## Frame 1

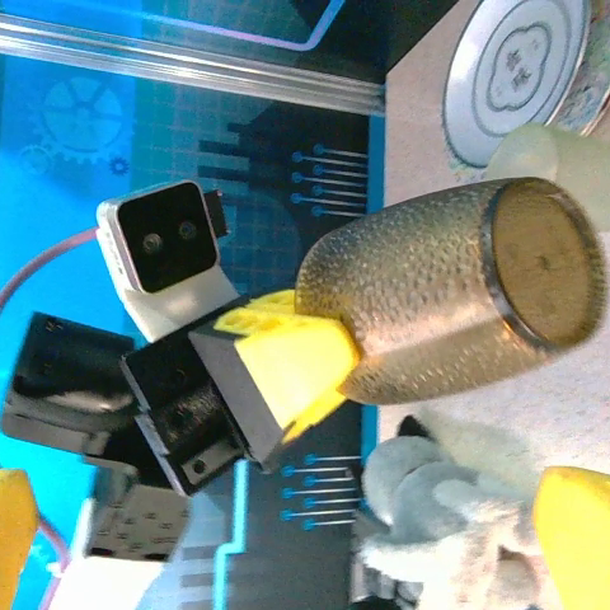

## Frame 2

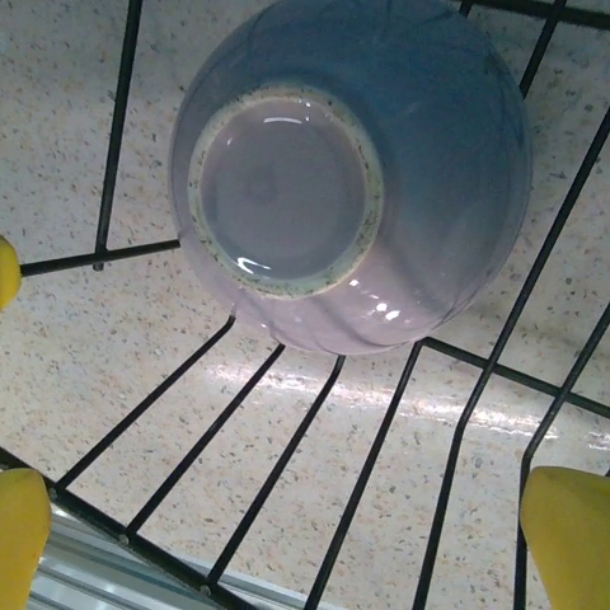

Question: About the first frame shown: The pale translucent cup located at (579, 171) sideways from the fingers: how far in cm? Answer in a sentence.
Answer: With respect to the gripper tips, the lateral displacement of the pale translucent cup located at (579, 171) is 21 centimeters right.

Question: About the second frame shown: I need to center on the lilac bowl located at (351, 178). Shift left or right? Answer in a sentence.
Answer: In the photo, the lilac bowl located at (351, 178) is found to the right of the gripper.

